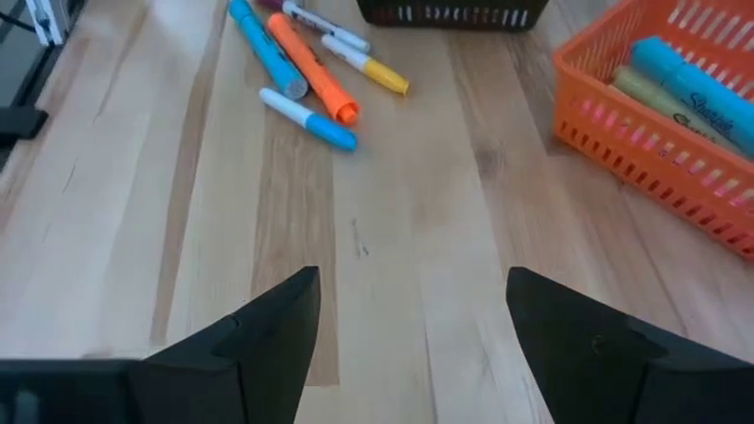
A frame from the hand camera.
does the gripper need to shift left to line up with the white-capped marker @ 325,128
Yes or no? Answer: yes
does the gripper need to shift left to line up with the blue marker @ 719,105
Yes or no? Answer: no
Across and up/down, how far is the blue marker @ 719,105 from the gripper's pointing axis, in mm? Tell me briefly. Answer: Go 165 millimeters right and 39 millimeters up.
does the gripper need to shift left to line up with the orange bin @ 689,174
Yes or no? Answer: no
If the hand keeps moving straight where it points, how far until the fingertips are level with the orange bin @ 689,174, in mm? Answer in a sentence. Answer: The remaining forward travel before the fingers are even with the orange bin @ 689,174 is 78 millimeters.
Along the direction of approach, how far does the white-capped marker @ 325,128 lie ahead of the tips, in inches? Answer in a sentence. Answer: Ignoring sideways offset, the white-capped marker @ 325,128 is ahead of the fingertips along the gripper's pointing direction by 5.8 inches.
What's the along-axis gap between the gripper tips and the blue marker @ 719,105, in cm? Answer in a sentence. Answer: The approach-axis offset between the TCP and the blue marker @ 719,105 is 10.8 centimeters.
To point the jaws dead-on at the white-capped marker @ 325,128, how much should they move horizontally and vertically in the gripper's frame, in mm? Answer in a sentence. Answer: It's 44 millimeters left and 21 millimeters up in the gripper's frame.
